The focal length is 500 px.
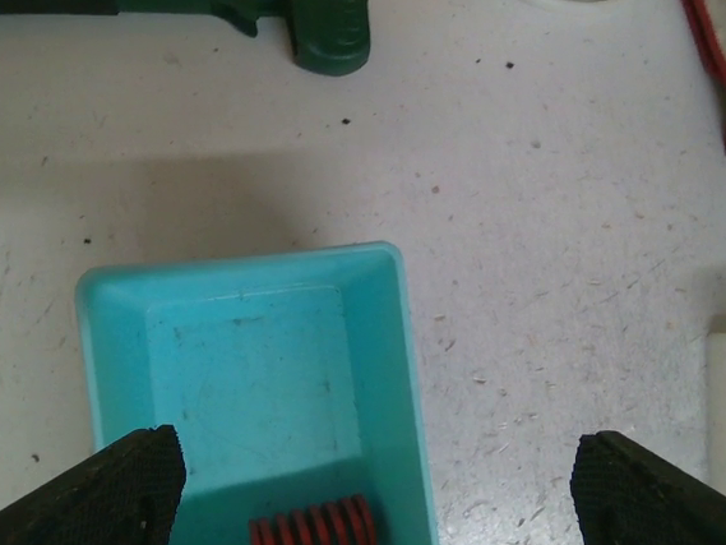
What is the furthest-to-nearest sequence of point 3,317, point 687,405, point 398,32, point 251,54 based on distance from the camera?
point 687,405, point 398,32, point 251,54, point 3,317

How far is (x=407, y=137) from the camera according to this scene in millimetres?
265

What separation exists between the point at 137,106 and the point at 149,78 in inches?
0.59

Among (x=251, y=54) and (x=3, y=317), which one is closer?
(x=3, y=317)

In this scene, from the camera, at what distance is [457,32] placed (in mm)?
279

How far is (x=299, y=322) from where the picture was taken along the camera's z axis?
238 mm

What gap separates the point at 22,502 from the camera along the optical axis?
0.07 metres

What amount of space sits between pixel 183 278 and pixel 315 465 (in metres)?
0.11

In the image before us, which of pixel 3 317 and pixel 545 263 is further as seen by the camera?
pixel 545 263

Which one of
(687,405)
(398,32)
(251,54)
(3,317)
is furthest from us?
(687,405)

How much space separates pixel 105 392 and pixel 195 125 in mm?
134

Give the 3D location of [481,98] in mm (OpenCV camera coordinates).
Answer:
(67, -97, 279)

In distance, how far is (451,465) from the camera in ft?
0.84

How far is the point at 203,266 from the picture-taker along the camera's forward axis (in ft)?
0.57

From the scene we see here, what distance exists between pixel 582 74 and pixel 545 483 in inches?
9.46

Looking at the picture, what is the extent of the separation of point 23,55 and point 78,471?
22.3cm

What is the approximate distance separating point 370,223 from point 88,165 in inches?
5.21

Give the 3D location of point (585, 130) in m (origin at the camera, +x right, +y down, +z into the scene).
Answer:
(0.133, -0.085, 0.294)

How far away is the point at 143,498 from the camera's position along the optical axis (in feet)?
0.28

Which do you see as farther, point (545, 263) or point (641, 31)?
point (641, 31)

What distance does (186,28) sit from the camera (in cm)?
24.2

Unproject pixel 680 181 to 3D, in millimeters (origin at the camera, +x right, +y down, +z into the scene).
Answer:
(203, -58, 310)

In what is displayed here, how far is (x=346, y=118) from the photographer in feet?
0.85
